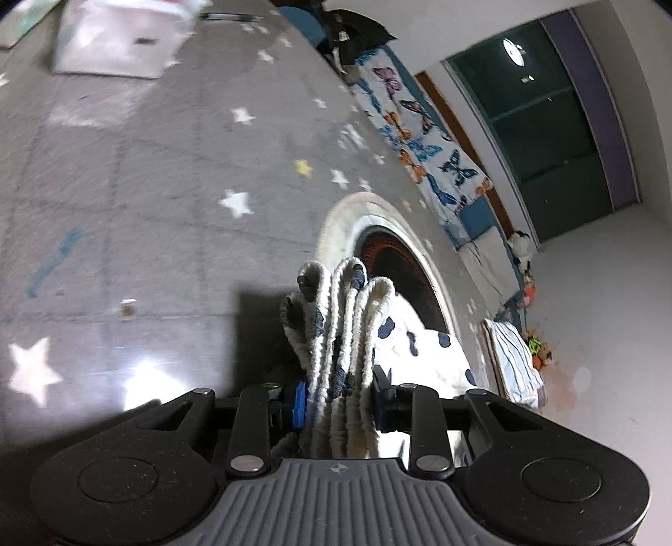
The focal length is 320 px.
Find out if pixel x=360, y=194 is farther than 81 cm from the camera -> no
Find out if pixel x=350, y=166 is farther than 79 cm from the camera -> no
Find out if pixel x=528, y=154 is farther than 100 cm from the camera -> yes
